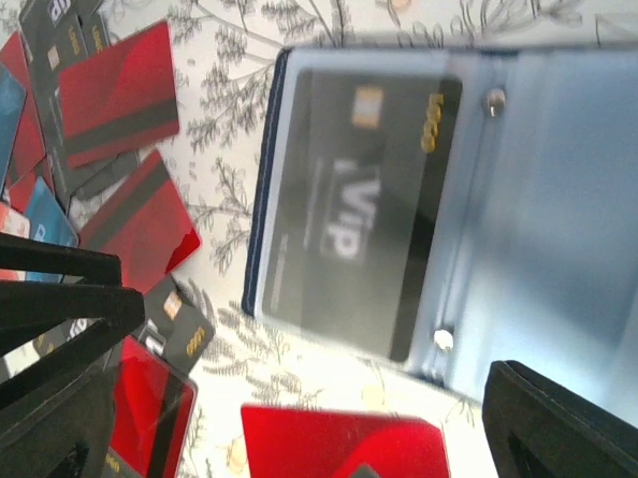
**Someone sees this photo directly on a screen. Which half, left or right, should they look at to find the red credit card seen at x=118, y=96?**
left

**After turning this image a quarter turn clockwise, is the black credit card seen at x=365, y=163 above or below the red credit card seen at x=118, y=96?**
below

